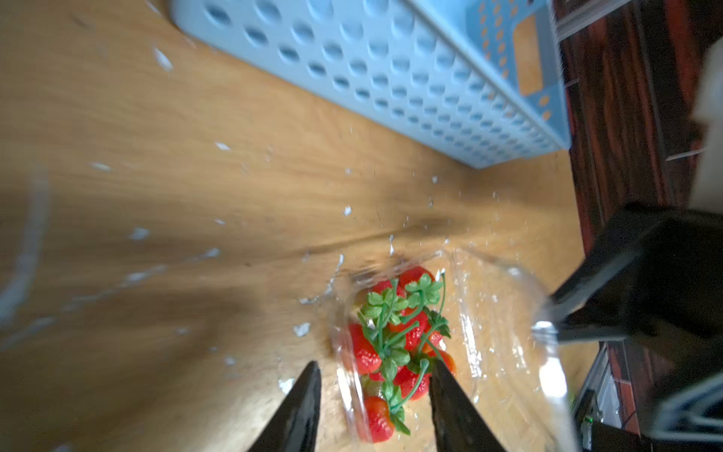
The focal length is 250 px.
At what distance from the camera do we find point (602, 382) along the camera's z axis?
1.750 feet

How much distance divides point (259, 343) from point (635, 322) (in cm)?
18.2

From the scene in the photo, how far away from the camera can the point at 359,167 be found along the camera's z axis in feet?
0.573

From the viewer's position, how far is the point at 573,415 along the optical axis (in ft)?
1.348

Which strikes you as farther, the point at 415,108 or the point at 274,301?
the point at 415,108

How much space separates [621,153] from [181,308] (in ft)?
2.681

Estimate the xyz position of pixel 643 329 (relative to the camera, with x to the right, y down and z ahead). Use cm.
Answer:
(13.6, 4.7, 12.3)

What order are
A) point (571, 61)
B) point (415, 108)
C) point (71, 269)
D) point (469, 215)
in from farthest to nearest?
point (571, 61), point (469, 215), point (415, 108), point (71, 269)

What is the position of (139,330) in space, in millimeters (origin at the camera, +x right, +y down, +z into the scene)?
(-86, 37, 96)

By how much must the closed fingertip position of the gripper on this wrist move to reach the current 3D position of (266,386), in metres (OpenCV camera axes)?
(-0.049, 0.022, 0.028)

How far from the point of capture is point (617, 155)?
1.872 ft

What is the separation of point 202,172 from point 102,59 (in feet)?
0.161

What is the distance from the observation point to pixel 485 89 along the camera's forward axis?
0.145 metres

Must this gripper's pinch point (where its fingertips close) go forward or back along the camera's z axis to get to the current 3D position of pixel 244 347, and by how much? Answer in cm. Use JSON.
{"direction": "forward", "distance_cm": 2.3}

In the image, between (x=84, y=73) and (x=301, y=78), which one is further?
(x=301, y=78)

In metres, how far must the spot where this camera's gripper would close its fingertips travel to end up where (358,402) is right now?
0.065

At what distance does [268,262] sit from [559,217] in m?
0.568

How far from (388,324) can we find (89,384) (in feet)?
0.419

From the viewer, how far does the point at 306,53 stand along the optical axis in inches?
4.74

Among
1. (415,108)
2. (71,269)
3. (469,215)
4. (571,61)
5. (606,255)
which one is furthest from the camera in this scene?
(571,61)

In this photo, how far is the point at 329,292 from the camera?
0.493ft

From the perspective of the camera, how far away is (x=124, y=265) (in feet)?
0.312

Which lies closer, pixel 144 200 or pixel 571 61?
pixel 144 200

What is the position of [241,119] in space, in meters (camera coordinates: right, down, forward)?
(-0.063, -0.050, 0.127)

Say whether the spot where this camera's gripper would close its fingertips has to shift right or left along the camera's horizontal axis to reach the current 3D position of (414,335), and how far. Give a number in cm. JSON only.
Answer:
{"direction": "right", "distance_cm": 3.0}

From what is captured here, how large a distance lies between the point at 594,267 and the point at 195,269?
0.590ft

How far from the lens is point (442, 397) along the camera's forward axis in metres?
0.072
